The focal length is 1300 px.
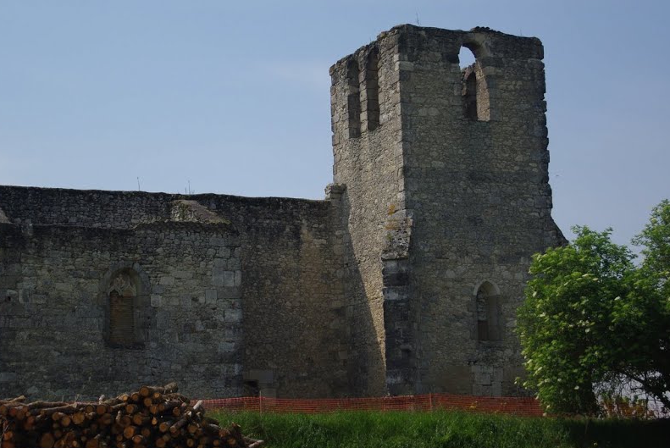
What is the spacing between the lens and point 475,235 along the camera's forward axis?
26228mm

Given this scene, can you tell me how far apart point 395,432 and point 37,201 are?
9715 mm

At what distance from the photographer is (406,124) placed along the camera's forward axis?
26.0 m

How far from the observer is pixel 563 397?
21.8 m

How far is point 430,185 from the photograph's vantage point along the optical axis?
26.0 m

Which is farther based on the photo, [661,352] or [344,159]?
[344,159]

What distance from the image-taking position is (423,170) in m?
26.0

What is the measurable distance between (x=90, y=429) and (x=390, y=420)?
6.00 m

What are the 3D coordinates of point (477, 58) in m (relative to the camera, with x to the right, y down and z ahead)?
(2.97, -3.45, 27.19)

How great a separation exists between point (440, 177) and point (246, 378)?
5727 mm

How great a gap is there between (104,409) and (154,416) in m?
0.68

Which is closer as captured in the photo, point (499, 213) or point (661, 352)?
point (661, 352)

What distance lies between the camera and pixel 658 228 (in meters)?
22.6

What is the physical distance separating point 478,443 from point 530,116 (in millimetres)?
8687

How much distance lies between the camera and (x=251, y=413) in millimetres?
20915

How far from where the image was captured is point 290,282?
90.2ft

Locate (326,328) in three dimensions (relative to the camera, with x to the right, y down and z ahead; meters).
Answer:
(-0.18, 2.22, 27.58)

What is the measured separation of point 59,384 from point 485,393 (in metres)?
8.29

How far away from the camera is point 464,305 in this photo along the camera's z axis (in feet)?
84.9

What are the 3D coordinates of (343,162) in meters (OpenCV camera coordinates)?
(0.18, -1.34, 28.16)

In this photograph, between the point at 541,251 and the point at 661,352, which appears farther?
the point at 541,251
